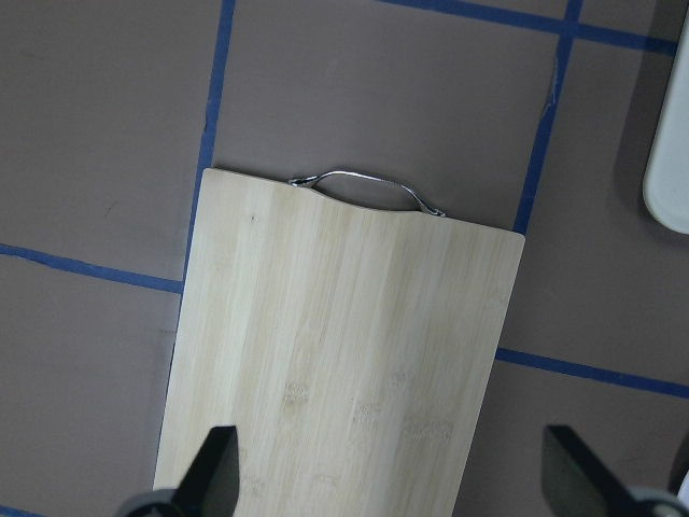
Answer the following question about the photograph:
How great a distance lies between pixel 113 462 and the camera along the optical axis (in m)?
0.425

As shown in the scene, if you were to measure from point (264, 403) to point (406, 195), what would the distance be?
0.639ft

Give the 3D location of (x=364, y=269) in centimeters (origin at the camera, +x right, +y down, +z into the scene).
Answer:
(1.3, 0.7, 37.1)

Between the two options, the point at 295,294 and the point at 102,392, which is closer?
the point at 295,294

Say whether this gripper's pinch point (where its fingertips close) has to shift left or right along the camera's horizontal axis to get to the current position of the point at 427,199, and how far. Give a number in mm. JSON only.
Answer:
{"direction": "right", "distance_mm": 48}

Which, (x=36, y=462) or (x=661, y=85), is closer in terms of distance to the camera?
(x=661, y=85)

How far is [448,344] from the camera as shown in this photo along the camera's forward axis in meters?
0.374

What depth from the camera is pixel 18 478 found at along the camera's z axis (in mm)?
435

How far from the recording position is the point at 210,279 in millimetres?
381

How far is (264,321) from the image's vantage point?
0.382 metres

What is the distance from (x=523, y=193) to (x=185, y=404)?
30.7 cm

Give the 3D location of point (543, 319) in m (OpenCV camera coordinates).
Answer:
(0.148, 0.045, 0.378)

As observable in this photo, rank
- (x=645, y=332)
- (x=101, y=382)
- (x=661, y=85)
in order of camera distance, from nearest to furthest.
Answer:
(x=661, y=85) → (x=645, y=332) → (x=101, y=382)

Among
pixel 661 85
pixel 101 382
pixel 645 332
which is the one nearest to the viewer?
pixel 661 85

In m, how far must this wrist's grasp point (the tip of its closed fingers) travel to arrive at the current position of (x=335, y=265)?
0.219

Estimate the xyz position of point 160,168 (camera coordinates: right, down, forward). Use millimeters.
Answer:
(-143, -71, 384)

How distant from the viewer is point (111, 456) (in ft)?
1.391

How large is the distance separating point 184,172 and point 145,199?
38 millimetres

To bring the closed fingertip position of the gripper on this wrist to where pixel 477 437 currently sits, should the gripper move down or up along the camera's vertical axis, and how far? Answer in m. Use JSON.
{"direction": "down", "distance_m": 0.083}

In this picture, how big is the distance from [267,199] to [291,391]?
0.149 metres

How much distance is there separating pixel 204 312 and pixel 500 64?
0.285 m

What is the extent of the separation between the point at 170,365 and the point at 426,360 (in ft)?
0.678

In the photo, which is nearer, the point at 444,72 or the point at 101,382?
the point at 444,72

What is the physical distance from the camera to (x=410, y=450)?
389 millimetres

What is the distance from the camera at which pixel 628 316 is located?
37.3cm

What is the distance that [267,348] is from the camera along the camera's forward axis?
385 mm

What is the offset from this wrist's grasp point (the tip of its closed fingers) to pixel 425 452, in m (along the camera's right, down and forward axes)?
(0.048, 0.092, 0.228)
